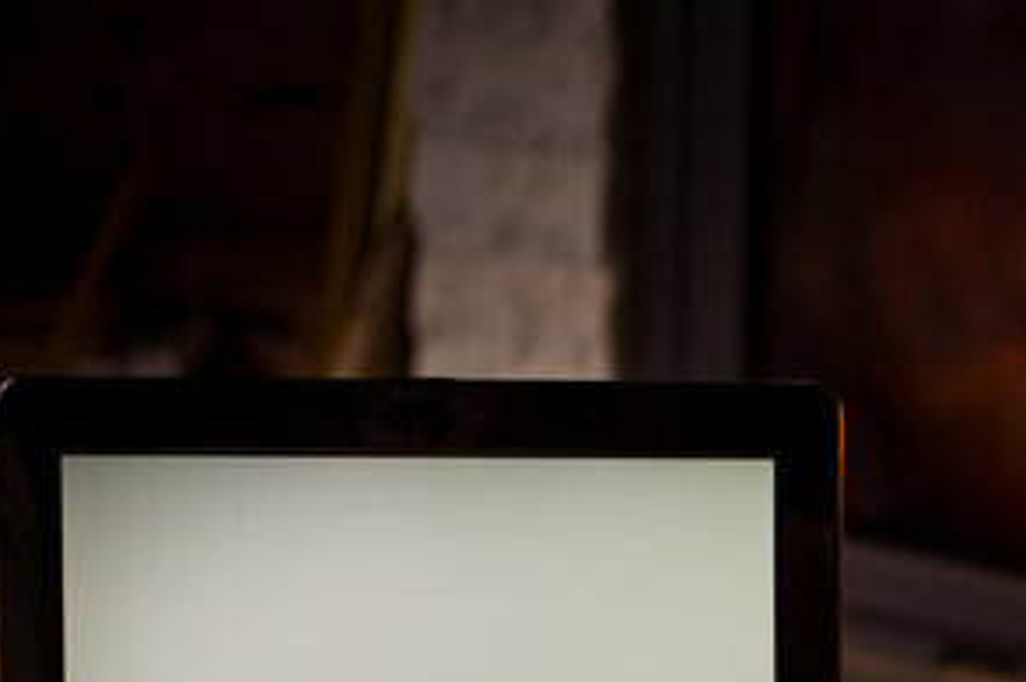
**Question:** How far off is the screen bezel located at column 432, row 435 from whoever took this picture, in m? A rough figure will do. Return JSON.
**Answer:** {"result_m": 0.89}

